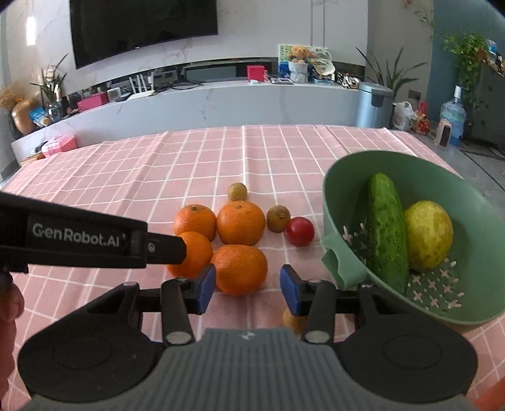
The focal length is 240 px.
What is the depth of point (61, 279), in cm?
19.1
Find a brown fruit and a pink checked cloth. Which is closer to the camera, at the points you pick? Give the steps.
Brown fruit: at (277, 216), depth ≈ 23.4 cm
Pink checked cloth: at (146, 177), depth ≈ 34.3 cm
Compare the depths: 23.4 < 34.3
Closer to the camera: brown fruit
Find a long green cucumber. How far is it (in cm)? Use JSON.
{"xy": [388, 254], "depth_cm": 15.2}
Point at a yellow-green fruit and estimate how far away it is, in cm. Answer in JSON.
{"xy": [430, 234], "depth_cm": 16.0}
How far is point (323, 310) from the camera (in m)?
0.075
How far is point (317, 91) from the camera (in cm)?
144.0
